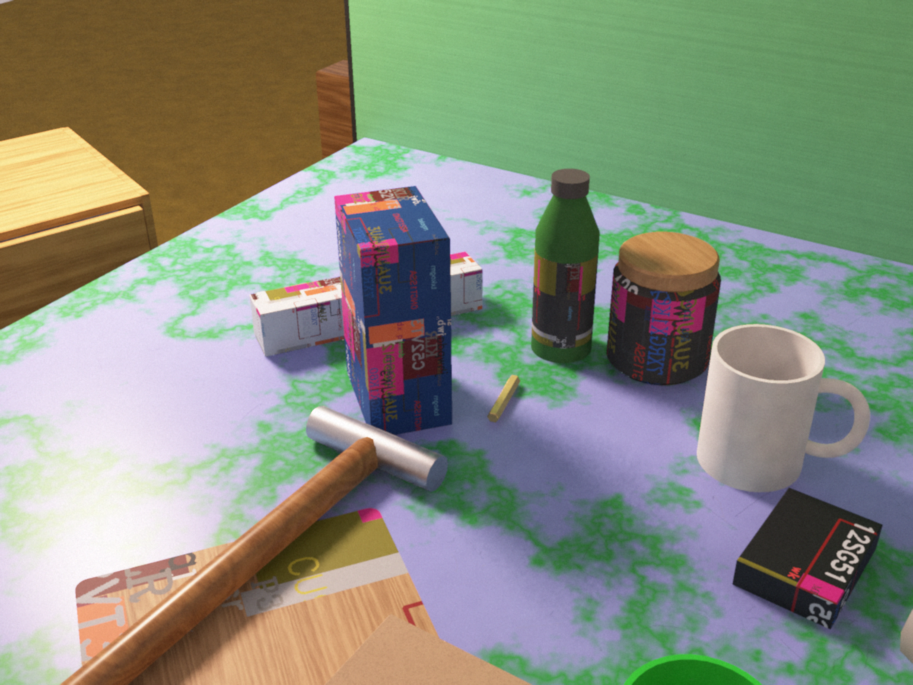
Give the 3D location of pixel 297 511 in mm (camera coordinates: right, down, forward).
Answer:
(-105, 111, 685)

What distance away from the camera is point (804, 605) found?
0.63 metres

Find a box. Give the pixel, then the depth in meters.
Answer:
[807,556], 0.648 meters

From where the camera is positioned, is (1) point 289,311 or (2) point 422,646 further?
(1) point 289,311

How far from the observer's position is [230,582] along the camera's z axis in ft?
2.10

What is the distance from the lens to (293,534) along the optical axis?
0.68 metres

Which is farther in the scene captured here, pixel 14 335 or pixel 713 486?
pixel 14 335

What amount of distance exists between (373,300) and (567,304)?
0.19 meters

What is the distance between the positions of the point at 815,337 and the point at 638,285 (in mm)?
202

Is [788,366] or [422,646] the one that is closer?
[422,646]

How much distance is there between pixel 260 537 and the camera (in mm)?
663

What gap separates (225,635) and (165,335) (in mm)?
364

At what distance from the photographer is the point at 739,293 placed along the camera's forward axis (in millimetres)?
975

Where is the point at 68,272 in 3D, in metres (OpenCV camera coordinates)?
(-0.493, -0.090, 1.322)

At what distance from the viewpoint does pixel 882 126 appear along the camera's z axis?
975 mm

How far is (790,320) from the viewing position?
93.4 centimetres

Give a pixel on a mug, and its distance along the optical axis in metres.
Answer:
(768, 413), 0.698 metres

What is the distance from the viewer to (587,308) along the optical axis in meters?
0.86

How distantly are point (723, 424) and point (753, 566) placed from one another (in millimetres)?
114
